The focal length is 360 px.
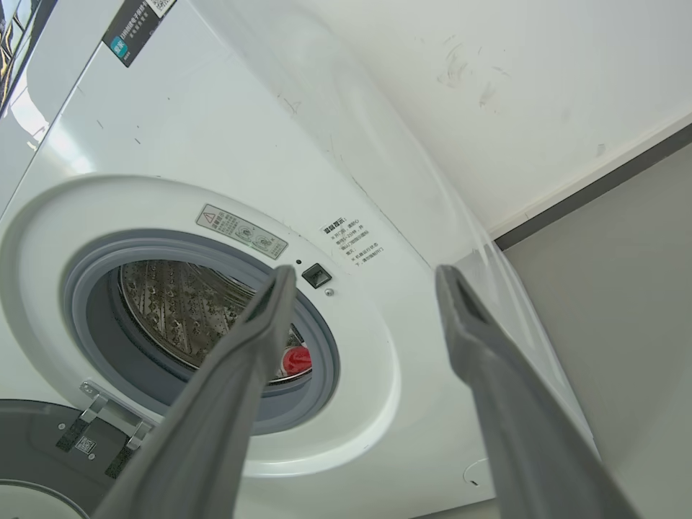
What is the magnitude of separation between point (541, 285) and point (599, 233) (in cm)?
17.1

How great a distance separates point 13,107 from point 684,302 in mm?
878

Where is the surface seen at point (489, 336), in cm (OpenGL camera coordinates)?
(3.3, -1.8, -8.1)

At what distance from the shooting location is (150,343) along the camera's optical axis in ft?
1.846

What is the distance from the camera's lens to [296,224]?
300 mm

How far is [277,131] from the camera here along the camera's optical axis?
0.260 meters

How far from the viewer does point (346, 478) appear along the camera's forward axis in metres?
0.533

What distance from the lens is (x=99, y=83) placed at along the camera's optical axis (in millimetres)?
261

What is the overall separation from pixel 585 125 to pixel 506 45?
10.01 inches

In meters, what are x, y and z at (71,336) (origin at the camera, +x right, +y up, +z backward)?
(-0.356, -0.100, -0.465)

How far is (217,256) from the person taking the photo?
355 millimetres

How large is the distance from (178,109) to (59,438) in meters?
0.482

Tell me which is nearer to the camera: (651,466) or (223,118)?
(223,118)

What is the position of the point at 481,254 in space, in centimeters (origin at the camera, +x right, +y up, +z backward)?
(23.6, 1.0, -61.0)

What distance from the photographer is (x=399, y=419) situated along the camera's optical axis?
0.433m

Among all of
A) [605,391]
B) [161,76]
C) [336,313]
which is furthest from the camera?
[605,391]

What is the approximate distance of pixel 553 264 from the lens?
803mm

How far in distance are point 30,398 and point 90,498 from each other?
0.585 feet

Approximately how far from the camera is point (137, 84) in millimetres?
257

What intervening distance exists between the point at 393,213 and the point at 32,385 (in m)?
0.571

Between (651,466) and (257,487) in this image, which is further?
(257,487)

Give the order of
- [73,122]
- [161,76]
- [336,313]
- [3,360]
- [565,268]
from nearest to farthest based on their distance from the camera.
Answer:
[161,76], [73,122], [336,313], [3,360], [565,268]

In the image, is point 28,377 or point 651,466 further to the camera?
point 28,377
